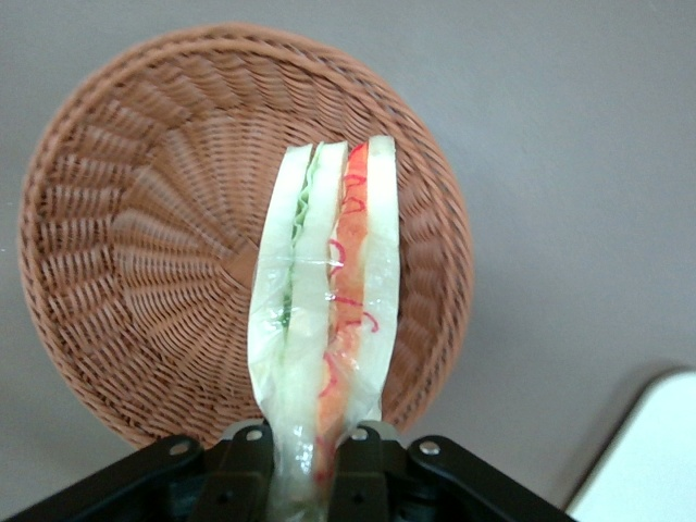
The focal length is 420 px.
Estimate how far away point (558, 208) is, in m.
0.289
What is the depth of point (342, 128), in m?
0.273
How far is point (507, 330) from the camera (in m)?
0.309
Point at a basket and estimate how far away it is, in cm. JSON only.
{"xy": [143, 273], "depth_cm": 31.3}
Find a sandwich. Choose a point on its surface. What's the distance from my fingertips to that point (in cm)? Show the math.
Where the fingertips would meet: pixel (319, 401), depth ≈ 16.3 cm
Sandwich: pixel (326, 315), depth ≈ 14.3 cm
Ahead = object depth − fingertip depth = 14.3 − 16.3 = -2.0 cm
Right of the fingertips ≈ 0.4 cm
Down from the fingertips ≈ -3.6 cm
Straight-line distance = √(ahead² + right² + down²) = √((-2.0)² + 0.4² + (-3.6)²) = 4.1 cm
